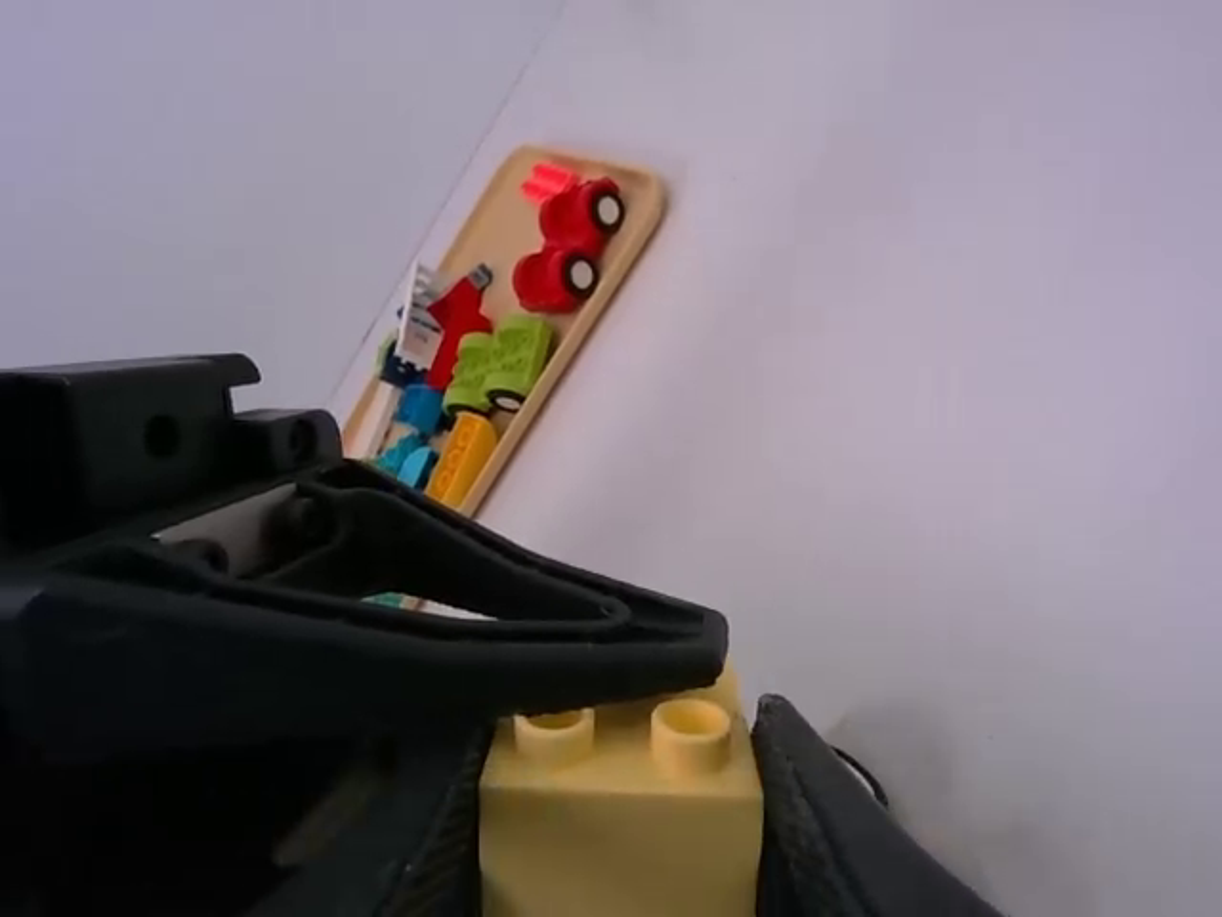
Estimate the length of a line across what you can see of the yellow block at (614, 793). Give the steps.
Actual size ~ 3.0 cm
Edge pixels: (482, 793), (760, 793)
Size in the image = 760 - 482 = 278 px
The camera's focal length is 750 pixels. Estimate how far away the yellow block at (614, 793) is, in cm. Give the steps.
Distance = focal length * actual size / size in the image = 750 * 3.0 / 278 = 8.1 cm
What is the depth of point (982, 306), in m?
0.28
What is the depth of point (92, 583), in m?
0.08
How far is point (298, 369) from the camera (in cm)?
77.1
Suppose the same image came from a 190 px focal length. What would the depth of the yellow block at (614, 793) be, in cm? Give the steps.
Distance = focal length * actual size / size in the image = 190 * 3.0 / 278 = 2.1 cm
